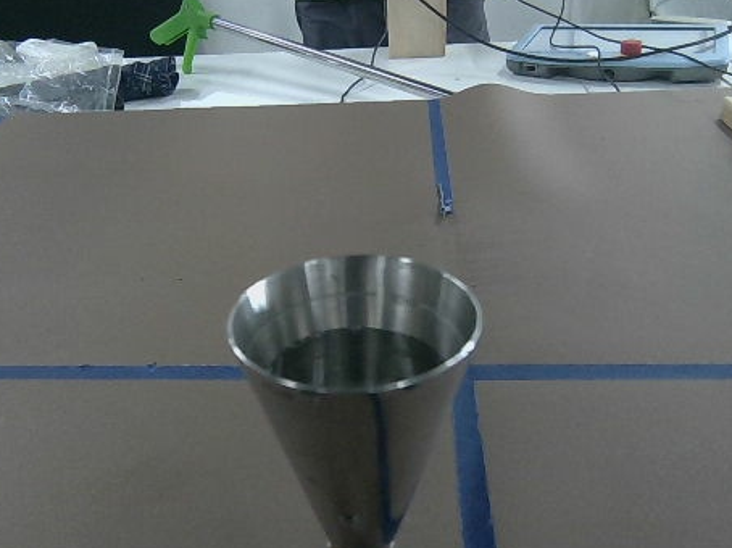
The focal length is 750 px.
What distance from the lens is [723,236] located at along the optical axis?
413 millimetres

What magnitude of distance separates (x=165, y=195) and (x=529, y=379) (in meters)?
0.30

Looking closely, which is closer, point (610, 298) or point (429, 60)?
point (610, 298)

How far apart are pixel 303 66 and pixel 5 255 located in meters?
0.86

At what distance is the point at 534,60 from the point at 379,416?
3.392ft

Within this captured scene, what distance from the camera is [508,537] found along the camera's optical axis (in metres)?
0.24

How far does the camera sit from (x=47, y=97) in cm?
94.7

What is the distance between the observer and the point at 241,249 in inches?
16.84

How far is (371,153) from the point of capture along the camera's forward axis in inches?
21.84

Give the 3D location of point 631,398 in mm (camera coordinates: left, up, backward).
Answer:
(-103, -49, -298)

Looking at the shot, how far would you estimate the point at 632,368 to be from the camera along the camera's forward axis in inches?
12.41

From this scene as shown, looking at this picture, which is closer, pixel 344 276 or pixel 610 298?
pixel 344 276

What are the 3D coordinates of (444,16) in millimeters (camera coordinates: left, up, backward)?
(-118, 388, -1132)

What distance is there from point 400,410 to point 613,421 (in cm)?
18.4

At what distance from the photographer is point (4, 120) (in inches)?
26.95

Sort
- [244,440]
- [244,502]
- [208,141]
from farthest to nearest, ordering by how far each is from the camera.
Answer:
[208,141] → [244,440] → [244,502]

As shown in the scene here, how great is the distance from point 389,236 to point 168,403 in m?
0.17

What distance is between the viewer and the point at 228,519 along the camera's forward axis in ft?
0.83

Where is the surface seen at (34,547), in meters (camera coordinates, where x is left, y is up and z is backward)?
(0.109, -0.090, -0.244)

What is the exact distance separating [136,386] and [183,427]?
0.125ft

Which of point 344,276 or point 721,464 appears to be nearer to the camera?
point 344,276

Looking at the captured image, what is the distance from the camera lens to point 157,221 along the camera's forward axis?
18.39 inches

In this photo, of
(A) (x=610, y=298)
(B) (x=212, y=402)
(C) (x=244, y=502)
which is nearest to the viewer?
(C) (x=244, y=502)
